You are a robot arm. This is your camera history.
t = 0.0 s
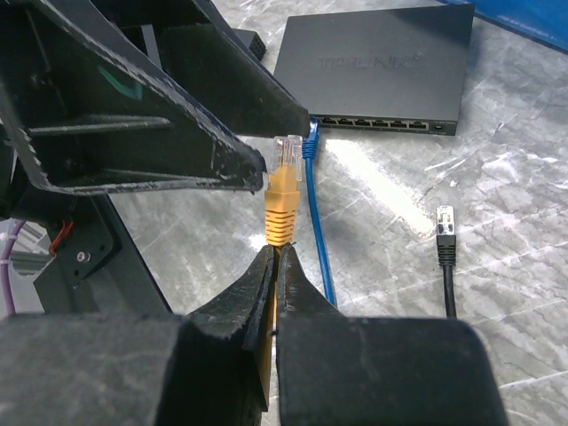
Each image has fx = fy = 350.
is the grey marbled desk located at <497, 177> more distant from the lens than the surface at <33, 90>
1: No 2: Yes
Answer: 2: Yes
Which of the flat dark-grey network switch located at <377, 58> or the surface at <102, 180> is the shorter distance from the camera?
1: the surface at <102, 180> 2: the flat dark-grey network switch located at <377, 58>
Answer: 1: the surface at <102, 180>
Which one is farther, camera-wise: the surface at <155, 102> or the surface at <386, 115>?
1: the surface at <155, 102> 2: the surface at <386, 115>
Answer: 2: the surface at <386, 115>
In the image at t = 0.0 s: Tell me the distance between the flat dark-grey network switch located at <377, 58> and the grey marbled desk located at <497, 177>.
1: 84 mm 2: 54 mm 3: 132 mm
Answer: 3: 132 mm
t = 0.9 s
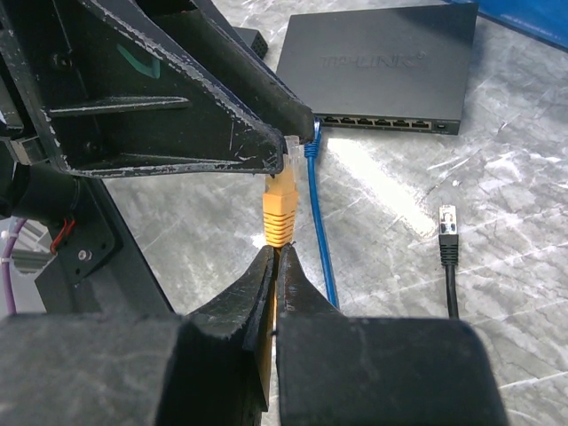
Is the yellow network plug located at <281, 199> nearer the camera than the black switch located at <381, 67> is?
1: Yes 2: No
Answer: 1: Yes
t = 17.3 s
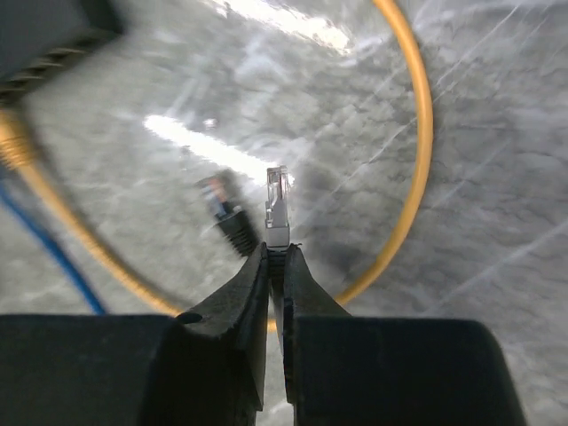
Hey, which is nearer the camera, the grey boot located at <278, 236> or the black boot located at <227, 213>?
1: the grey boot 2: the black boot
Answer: 1: the grey boot
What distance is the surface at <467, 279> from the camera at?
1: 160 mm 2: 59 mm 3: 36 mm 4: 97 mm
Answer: 1: 160 mm
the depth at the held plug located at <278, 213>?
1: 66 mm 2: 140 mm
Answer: 2: 140 mm
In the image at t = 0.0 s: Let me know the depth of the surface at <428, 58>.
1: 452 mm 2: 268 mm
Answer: 2: 268 mm
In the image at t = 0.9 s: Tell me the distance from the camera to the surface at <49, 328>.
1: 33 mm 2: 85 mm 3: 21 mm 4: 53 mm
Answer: 1: 33 mm
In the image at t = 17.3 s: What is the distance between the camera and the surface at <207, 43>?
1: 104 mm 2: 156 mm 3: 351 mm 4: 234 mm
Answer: 2: 156 mm
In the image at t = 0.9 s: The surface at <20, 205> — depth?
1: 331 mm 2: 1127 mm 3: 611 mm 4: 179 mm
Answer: 1: 331 mm
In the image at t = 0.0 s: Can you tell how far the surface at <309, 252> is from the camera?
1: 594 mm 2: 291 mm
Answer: 2: 291 mm
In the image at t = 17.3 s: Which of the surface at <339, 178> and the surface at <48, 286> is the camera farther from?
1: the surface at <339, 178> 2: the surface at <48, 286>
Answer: 2: the surface at <48, 286>
